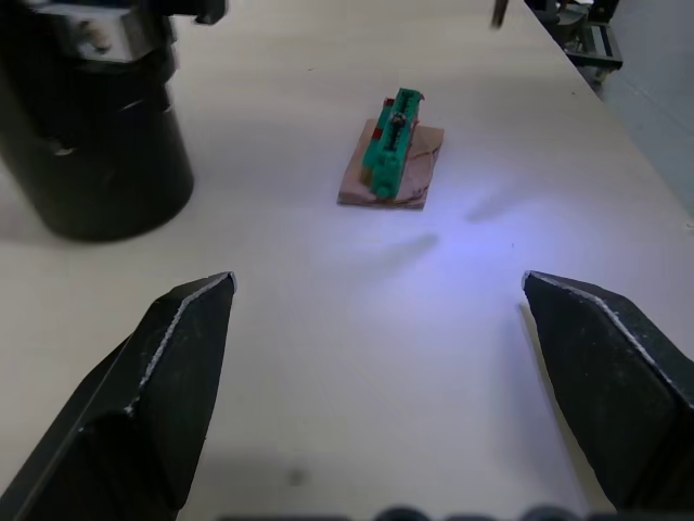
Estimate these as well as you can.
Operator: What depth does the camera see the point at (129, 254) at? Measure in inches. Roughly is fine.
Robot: The depth is 5 in.
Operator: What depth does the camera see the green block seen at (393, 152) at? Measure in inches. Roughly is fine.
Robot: The depth is 5 in.
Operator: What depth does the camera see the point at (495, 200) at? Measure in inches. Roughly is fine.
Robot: The depth is 5 in.
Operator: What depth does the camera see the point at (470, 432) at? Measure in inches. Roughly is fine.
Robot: The depth is 3 in.
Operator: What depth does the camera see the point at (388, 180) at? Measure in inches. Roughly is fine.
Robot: The depth is 5 in.
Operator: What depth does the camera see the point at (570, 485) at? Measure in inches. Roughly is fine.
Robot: The depth is 3 in.
